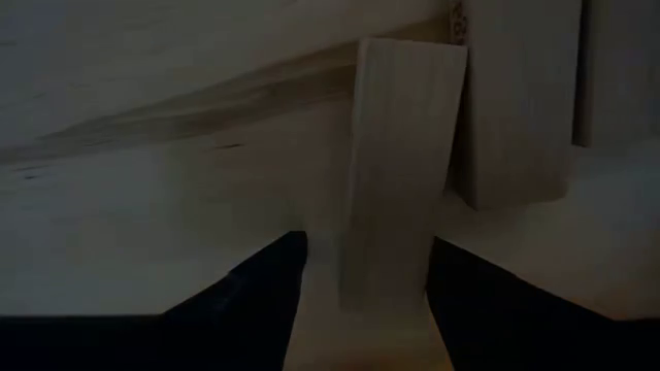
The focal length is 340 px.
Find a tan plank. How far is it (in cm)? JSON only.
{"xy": [408, 87], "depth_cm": 7.8}
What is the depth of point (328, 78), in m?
0.088
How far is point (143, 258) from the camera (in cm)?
10.6
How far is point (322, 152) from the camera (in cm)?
9.5
